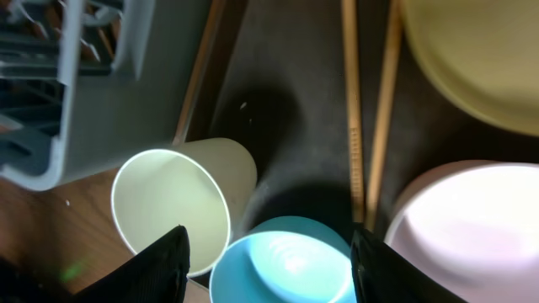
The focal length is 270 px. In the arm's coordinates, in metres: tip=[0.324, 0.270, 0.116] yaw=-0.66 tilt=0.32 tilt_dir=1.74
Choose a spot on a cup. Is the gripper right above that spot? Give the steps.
Cup: pixel (184, 185)
Spot straight below the gripper: (304, 163)
Error right in the picture ≈ -0.085 m
Error up in the picture ≈ -0.014 m
Picture right, in the arm's axes = (cos(yaw), sin(yaw)) = (cos(-0.66), sin(-0.66)) = (0.790, -0.613)
Picture up, in the arm's axes = (-sin(yaw), cos(yaw)) = (0.613, 0.790)
Move = error right * picture right + error up * picture up = -0.085 * (0.790, -0.613) + (-0.014) * (0.613, 0.790) = (-0.076, 0.041) m
Goal = tip + move = (0.324, 0.270) + (-0.076, 0.041) = (0.248, 0.311) m
Length of the move = sqrt((-0.076)^2 + 0.041^2) = 0.086 m
Lined up (within 0.02 m)? 0.086 >= 0.02, so no
